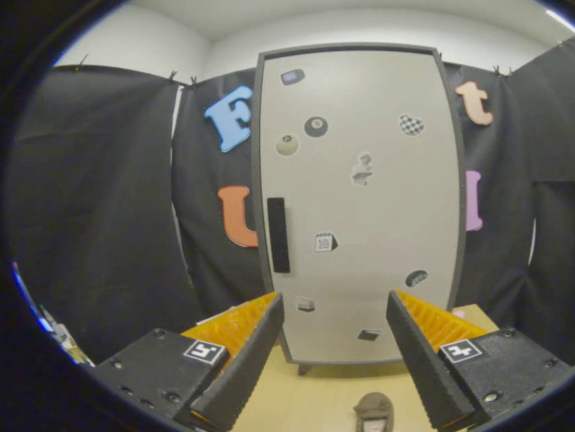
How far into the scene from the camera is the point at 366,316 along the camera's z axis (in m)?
0.392

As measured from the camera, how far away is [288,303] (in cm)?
43.0

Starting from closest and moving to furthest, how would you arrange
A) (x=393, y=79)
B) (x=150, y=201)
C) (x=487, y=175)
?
(x=393, y=79) < (x=487, y=175) < (x=150, y=201)

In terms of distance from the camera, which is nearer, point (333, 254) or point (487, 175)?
point (333, 254)

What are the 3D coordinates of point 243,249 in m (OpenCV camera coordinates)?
(-0.205, 0.174, 1.010)

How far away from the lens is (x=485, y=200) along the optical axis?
27.74 inches

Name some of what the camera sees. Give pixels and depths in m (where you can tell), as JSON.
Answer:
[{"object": "tall pale shoe cabinet", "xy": [364, 219], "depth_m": 0.367}, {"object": "small brown shoe", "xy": [375, 419]}, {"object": "light wooden floor", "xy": [296, 406]}, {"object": "black vertical handle", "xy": [277, 235], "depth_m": 0.405}]

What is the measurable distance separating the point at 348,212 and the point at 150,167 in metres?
1.021

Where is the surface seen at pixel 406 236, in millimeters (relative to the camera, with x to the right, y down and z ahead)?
(205, 42, 352)

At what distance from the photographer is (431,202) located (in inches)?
13.07

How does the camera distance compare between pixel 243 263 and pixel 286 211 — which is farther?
pixel 243 263

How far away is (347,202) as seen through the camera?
37.0 centimetres

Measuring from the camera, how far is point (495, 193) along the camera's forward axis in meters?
0.682

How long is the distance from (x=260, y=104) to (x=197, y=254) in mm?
936

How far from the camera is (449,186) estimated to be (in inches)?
12.56

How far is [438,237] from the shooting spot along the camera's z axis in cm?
33.6

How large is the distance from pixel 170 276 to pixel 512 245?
1.721m

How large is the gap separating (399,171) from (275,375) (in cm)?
66.0
